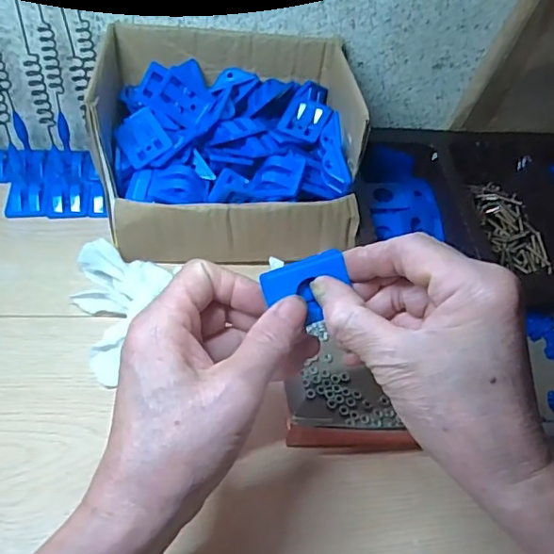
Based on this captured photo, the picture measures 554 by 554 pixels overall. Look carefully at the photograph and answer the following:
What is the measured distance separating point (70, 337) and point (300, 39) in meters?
0.310

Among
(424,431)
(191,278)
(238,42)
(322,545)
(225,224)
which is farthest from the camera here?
(238,42)

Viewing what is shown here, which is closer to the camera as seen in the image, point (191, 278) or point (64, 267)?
point (191, 278)

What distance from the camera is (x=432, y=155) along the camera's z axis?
1.702ft

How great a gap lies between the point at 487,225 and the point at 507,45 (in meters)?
0.157

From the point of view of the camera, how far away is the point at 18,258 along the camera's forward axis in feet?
1.495

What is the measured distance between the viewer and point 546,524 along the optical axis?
0.741 ft

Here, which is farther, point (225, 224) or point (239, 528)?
point (225, 224)

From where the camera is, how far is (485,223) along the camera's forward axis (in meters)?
0.518

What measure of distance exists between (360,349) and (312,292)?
4.4 centimetres

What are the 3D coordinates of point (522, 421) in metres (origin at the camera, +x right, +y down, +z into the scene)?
(0.102, 0.060, 0.229)

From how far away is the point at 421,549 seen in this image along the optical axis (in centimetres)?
33.8

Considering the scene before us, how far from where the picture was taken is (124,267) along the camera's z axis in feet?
1.387

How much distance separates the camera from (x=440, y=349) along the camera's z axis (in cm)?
23.8

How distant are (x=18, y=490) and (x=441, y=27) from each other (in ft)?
1.571

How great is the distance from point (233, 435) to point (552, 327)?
323mm

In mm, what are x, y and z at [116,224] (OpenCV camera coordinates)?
(-123, -40, 422)

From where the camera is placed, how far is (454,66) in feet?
1.642

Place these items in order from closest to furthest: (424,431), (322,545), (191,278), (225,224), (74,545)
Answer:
(74,545)
(424,431)
(191,278)
(322,545)
(225,224)

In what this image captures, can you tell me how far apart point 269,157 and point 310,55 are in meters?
0.116

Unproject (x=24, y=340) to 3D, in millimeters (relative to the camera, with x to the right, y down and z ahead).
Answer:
(-188, 47, 408)

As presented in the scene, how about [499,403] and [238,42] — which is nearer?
[499,403]

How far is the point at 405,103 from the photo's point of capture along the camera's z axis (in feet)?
1.739
